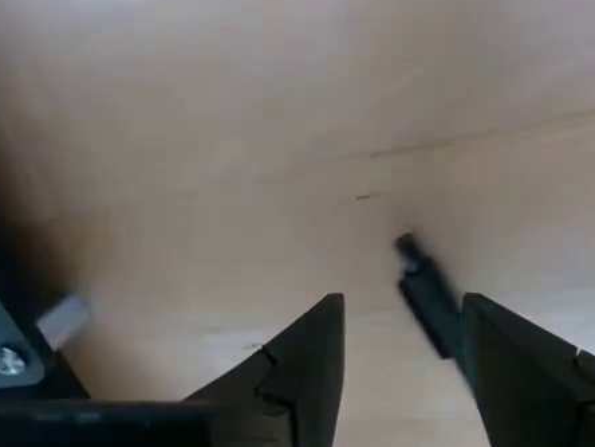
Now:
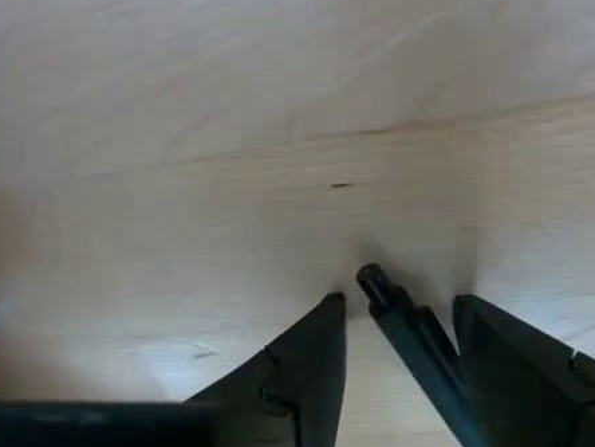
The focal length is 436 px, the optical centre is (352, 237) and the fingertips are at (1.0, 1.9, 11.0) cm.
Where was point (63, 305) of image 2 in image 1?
[146, 302]
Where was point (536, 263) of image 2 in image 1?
[543, 254]
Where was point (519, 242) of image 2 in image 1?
[524, 236]
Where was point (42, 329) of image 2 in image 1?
[129, 323]
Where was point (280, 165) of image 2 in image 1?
[317, 181]
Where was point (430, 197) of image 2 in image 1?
[443, 202]
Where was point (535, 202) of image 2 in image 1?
[534, 203]
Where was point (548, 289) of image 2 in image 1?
[556, 277]
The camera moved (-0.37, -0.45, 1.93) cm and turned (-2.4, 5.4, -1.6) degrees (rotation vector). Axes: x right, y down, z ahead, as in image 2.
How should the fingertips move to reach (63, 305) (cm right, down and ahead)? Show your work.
Same point in image 1: (146, 302)
Lens distortion: small
With the camera's turn undone = (146, 302) rotated by (2.4, -5.4, 1.6) degrees = (93, 280)
Disparity in x = 93 − 63 = 30 px
Pixels from centre = 93 − 352 = -259 px
Depth = (focal length × move right − pixels from centre × move ahead) / disparity = (436 × (-0.37) − (-259) × 1.93) / 30 = (-161.32 − (-499.87)) / 30 = 338.55 / 30 = 11.3 cm
Right of the camera = (x − centre x) × depth / focal length = (63 − 352) × 11.3 / 436 = -7.5 cm
Down from the camera = (y − centre y) × depth / focal length = (305 − 237) × 11.3 / 436 = 1.8 cm
Offset = (right, down, depth) − fingertips = (-7.5, 1.8, 11.3) − (1.0, 1.9, 11.0) = (-8.5, -0.1, 0.3) cm
Would closing now pinch that exact spot? no
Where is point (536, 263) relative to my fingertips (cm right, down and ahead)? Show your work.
Same point in image 1: (543, 254)
Lens distortion: small
With the camera's turn undone = (543, 254) rotated by (2.4, -5.4, 1.6) degrees = (495, 240)
Disparity in x = 495 − 536 = -41 px
Pixels from centre = 495 − 352 = 143 px
Depth = (focal length × move right − pixels from centre × move ahead) / disparity = (436 × (-0.37) − 143 × 1.93) / (-41) = (-161.32 − 275.99) / (-41) = -437.31 / (-41) = 10.7 cm
Right of the camera = (x − centre x) × depth / focal length = (536 − 352) × 10.7 / 436 = 4.5 cm
Down from the camera = (y − centre y) × depth / focal length = (263 − 237) × 10.7 / 436 = 0.6 cm
Offset = (right, down, depth) − fingertips = (4.5, 0.6, 10.7) − (1.0, 1.9, 11.0) = (3.5, -1.3, -0.3) cm
Would closing now pinch that exact spot? maybe
